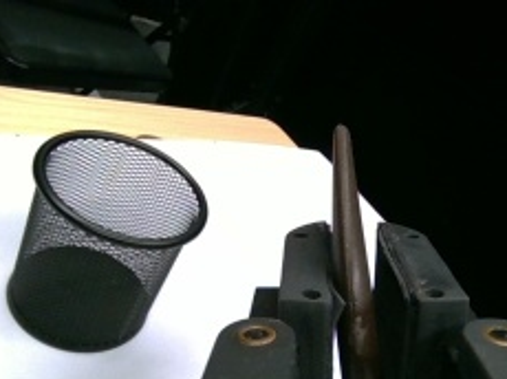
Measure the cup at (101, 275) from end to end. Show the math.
True size ~ 12.8 cm
Edges: (86, 351), (130, 140)
Apparent size = sqrt((130 - 86)**2 + (351 - 140)**2) = 216 px
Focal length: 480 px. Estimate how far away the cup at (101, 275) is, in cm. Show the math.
Depth = focal length * true size / apparent size = 480 * 12.8 / 216 = 28.4 cm
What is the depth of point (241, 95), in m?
1.559
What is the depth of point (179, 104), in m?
1.543
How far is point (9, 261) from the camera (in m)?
0.299
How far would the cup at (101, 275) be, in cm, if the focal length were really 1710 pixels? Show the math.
Depth = focal length * true size / apparent size = 1710 * 12.8 / 216 = 101.3 cm
